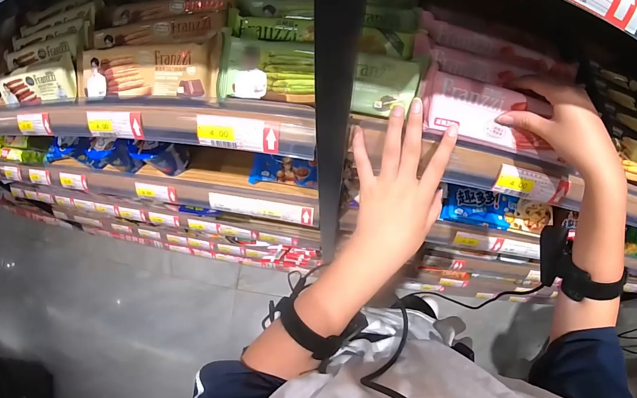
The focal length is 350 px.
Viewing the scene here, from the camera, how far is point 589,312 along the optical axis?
0.262m

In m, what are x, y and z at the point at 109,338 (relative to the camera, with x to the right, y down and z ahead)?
(-1.089, 0.659, 1.437)

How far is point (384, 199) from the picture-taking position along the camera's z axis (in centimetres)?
32.5

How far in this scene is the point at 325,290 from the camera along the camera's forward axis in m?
0.334

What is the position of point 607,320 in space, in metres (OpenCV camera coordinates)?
(0.299, 0.123, 0.256)

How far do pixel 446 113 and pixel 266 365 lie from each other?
30.7 cm

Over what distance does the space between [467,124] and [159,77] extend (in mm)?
321

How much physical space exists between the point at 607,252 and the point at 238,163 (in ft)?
1.829

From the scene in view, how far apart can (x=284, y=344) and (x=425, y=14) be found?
0.377m

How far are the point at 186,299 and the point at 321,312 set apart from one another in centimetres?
120.7

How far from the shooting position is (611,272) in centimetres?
24.4

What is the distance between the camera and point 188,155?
58.9 centimetres

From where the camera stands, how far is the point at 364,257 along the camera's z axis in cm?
32.2

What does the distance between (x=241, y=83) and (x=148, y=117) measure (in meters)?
0.136

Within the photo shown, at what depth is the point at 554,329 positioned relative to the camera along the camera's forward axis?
30.7 cm

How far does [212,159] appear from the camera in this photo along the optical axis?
23.67 inches

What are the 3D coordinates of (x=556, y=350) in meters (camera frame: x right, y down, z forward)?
(0.245, 0.156, 0.277)

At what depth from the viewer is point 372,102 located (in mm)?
326
